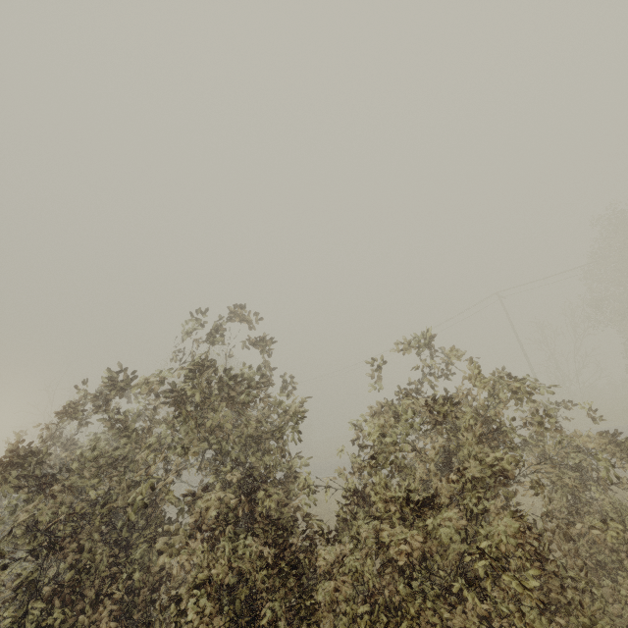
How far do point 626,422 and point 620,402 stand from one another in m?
6.86

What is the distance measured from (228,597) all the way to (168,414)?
11.9 feet

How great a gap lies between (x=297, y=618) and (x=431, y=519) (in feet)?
7.02

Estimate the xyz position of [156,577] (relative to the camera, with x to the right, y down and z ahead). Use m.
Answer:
(-2.80, 4.68, 5.58)

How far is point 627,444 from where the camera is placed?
5.79 metres

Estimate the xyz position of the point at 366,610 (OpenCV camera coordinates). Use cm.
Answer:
(71, 403, 426)

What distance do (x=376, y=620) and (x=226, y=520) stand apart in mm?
2303

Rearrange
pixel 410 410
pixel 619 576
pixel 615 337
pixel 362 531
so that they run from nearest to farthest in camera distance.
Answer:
pixel 410 410
pixel 362 531
pixel 619 576
pixel 615 337

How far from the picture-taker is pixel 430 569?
150 inches

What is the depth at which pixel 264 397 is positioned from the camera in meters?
6.05

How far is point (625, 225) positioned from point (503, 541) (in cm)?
2880

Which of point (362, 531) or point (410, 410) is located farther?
point (362, 531)

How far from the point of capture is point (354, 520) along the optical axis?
488 cm

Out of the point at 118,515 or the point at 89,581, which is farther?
the point at 118,515

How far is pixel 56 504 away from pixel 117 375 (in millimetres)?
2204

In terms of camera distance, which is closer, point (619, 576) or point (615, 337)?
point (619, 576)

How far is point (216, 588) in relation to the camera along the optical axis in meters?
3.85

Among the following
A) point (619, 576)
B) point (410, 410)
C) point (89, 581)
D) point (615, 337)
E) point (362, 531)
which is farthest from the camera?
point (615, 337)

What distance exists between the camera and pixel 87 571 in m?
4.67

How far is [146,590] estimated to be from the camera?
205 inches

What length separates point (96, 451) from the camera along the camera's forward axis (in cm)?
557

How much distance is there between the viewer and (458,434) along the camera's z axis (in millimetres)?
4953

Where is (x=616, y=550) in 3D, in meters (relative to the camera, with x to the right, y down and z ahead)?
(5.19, 4.07, 5.39)
